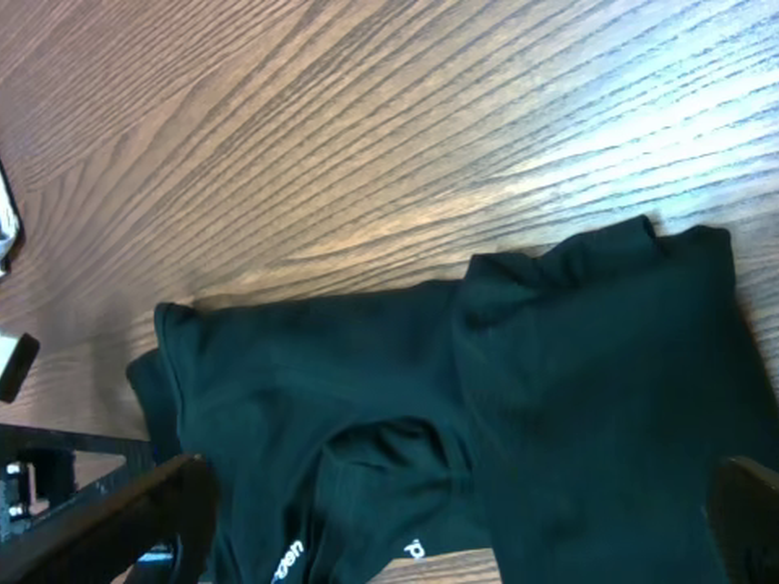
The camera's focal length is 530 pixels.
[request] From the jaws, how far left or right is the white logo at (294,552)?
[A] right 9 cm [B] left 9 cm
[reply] [B]
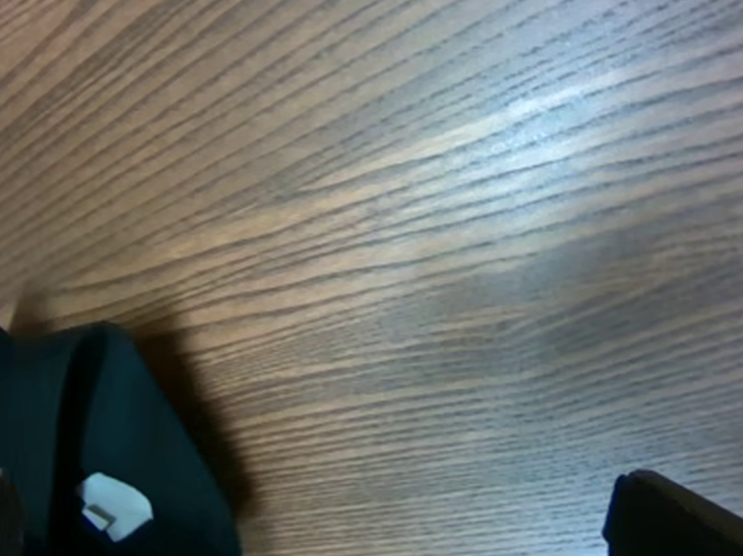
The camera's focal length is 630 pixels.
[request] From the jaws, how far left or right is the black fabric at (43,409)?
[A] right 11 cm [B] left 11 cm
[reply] [B]
